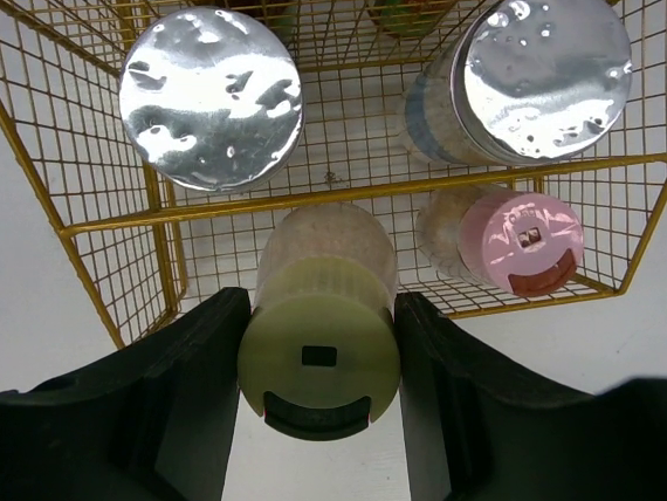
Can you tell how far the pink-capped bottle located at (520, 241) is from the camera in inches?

Approximately 7.8 in.

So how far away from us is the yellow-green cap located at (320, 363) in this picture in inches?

5.0 in, roughly.

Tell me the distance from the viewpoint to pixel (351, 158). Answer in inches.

Roughly 12.9 in from the viewpoint.

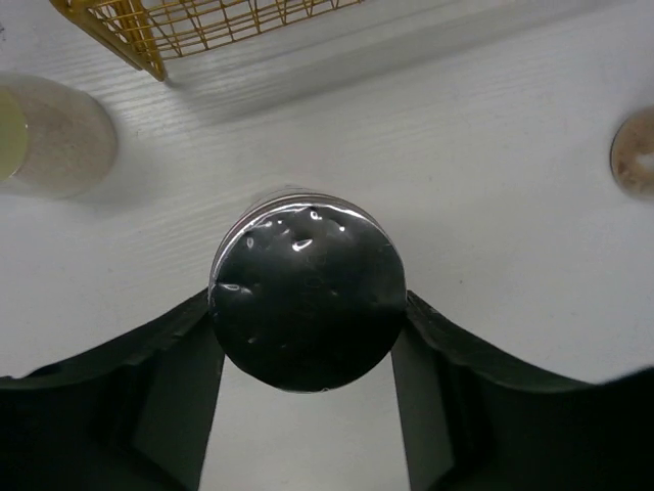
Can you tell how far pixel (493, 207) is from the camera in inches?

Approximately 10.6 in.

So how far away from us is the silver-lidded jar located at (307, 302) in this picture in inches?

4.5 in, roughly.

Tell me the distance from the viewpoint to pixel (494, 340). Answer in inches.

Roughly 11.4 in from the viewpoint.

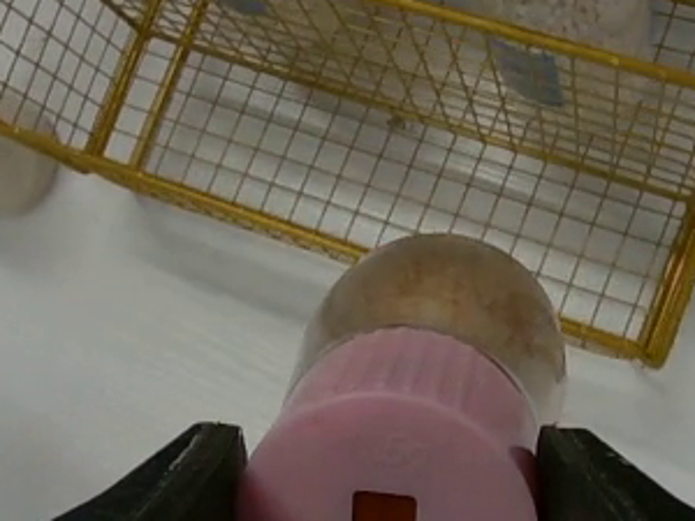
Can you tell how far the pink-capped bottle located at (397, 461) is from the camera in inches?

Approximately 5.1 in.

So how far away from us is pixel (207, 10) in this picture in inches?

17.7 in, roughly.

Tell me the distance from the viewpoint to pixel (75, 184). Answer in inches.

Roughly 18.1 in from the viewpoint.

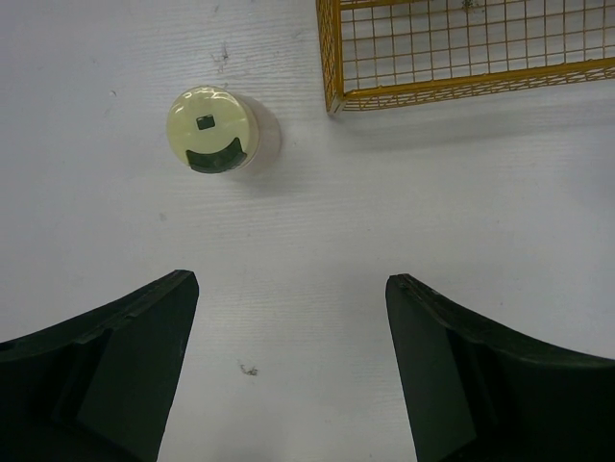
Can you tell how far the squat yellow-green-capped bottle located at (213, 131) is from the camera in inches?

Approximately 8.0 in.

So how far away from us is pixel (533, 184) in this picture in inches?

12.2 in, roughly.

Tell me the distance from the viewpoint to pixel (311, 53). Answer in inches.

Roughly 11.5 in from the viewpoint.

